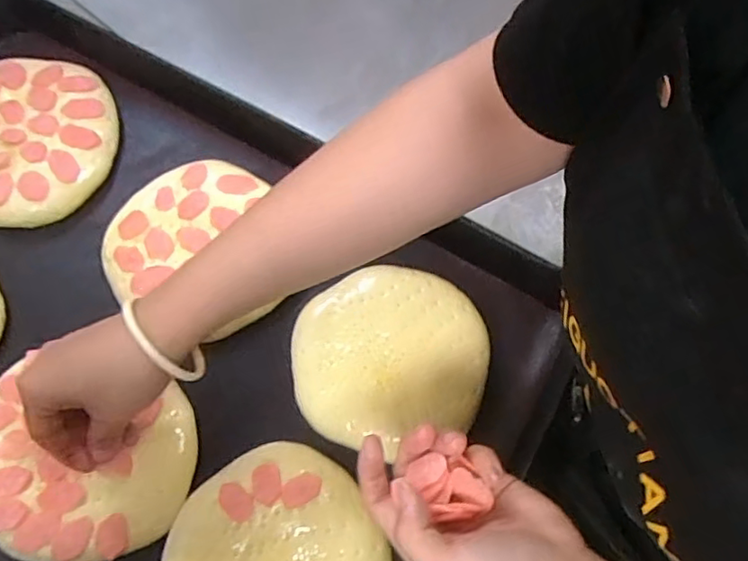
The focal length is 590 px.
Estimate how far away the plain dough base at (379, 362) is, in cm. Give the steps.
Edge pixels: (291, 362), (490, 362)
Physical size ≈ 15.7 cm
Apparent size = 490 − 291 = 199 px
Distance = focal length × physical size ÷ apparent size = 590 × 15.7 ÷ 199 = 46.5 cm
